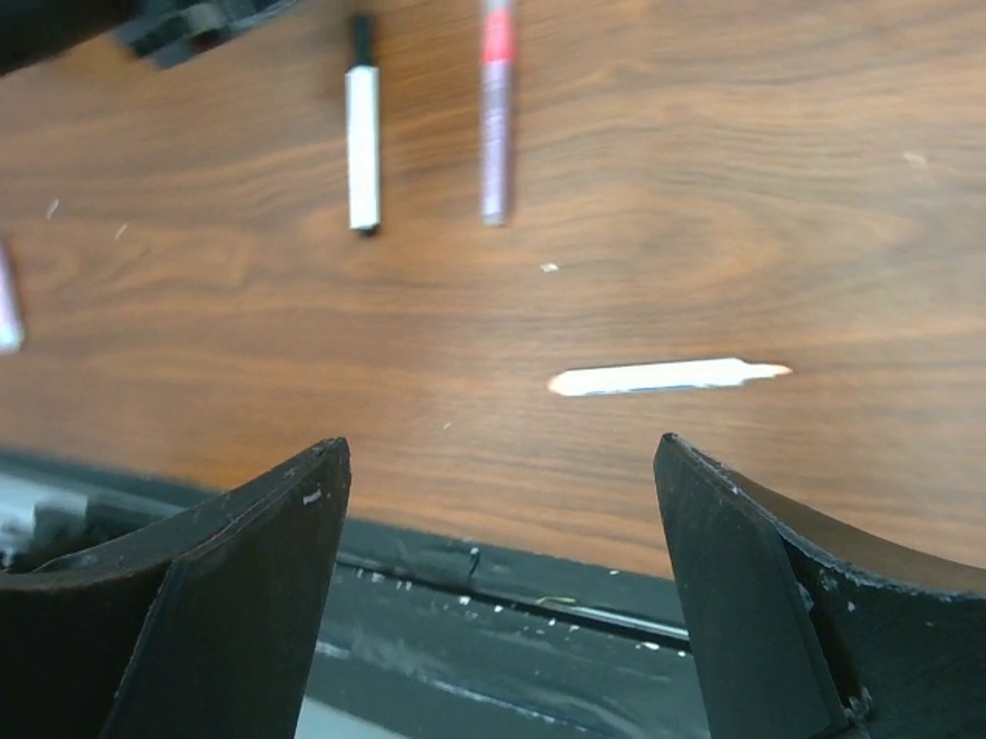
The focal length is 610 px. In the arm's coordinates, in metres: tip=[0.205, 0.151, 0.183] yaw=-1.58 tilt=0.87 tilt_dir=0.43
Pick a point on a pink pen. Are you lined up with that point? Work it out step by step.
Pink pen: at (498, 37)
Where the gripper would land, going straight down: (656, 380)
Error right in the image ≈ -0.079 m
Error up in the image ≈ 0.170 m
Image right, in the arm's axes = (cos(yaw), sin(yaw)) = (cos(-1.58), sin(-1.58)) = (-0.009, -1.000)
Image up, in the arm's axes = (-sin(yaw), cos(yaw)) = (1.000, -0.009)
Move = error right · image right + error up · image up = -0.079 · (-0.009, -1.000) + 0.170 · (1.000, -0.009) = (0.171, 0.077) m
Target = tip + move = (0.205, 0.151) + (0.171, 0.077) = (0.376, 0.228) m
Distance to move = √(0.171² + 0.077²) = 0.188 m
Lined up (within 0.02 m)? 0.188 ≥ 0.02, so no
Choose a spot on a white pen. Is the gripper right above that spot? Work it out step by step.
White pen: at (364, 76)
Where the gripper would land, going straight down: (656, 380)
Error right in the image ≈ -0.164 m
Error up in the image ≈ 0.166 m
Image right, in the arm's axes = (cos(yaw), sin(yaw)) = (cos(-1.58), sin(-1.58)) = (-0.009, -1.000)
Image up, in the arm's axes = (-sin(yaw), cos(yaw)) = (1.000, -0.009)
Move = error right · image right + error up · image up = -0.164 · (-0.009, -1.000) + 0.166 · (1.000, -0.009) = (0.167, 0.163) m
Target = tip + move = (0.205, 0.151) + (0.167, 0.163) = (0.372, 0.314) m
Distance to move = √(0.167² + 0.163²) = 0.233 m
Lined up (within 0.02 m)? 0.233 ≥ 0.02, so no
